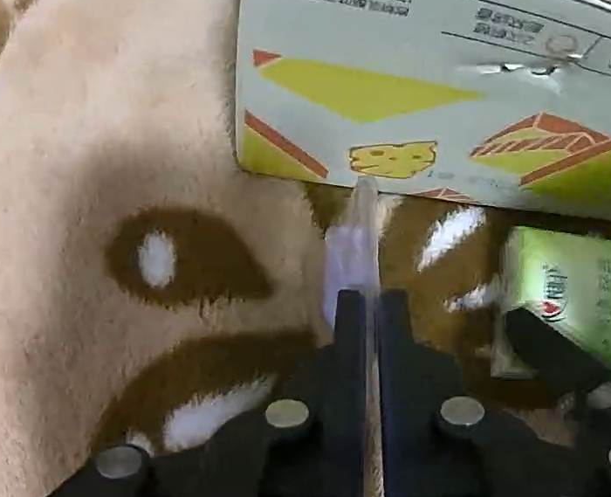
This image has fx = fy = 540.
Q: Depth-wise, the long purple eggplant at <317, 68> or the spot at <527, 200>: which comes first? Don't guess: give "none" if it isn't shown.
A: none
